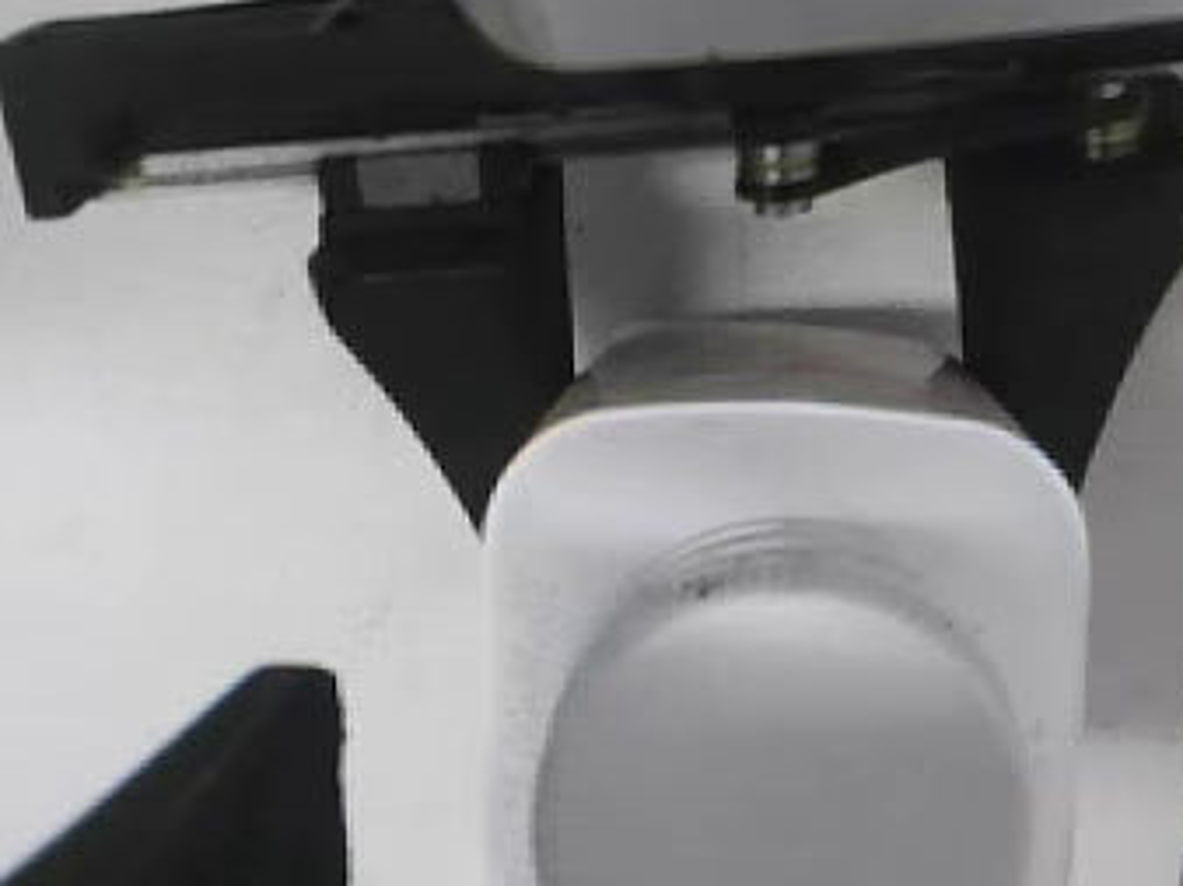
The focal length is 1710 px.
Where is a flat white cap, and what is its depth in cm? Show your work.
Position in the image: (775, 831)
Opposite edges: (537, 821), (1030, 821)
Apparent size = 1030 − 537 = 493 px
True size ≈ 3.7 cm
Distance from the camera = focal length × true size / apparent size = 1710 × 3.7 / 493 = 12.8 cm
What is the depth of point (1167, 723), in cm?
24.8
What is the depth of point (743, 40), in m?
0.107
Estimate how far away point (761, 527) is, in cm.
14.9
